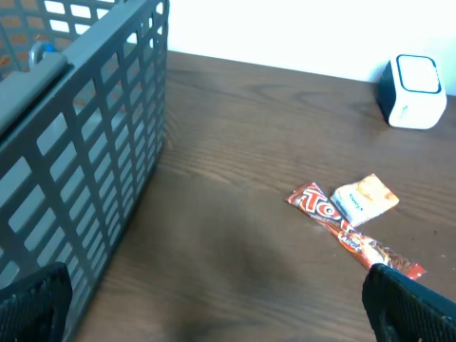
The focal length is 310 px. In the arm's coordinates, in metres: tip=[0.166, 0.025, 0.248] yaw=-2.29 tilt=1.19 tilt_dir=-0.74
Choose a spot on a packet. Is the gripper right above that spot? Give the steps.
Packet: at (309, 199)
Going straight down, the gripper lands: below the picture
Error right in the picture ≈ 0.141 m
Error up in the picture ≈ 0.210 m
Picture right, in the arm's axes = (cos(yaw), sin(yaw)) = (cos(-2.29), sin(-2.29)) = (-0.659, -0.752)
Picture up, in the arm's axes = (-sin(yaw), cos(yaw)) = (0.752, -0.659)
Move = error right · picture right + error up · picture up = 0.141 · (-0.659, -0.752) + 0.210 · (0.752, -0.659) = (0.065, -0.244) m
New position = tip + move = (0.166, 0.025) + (0.065, -0.244) = (0.231, -0.219) m
Length of the move = √(0.065² + (-0.244)²) = 0.253 m
Lined up (within 0.02 m)? 0.253 ≥ 0.02, so no
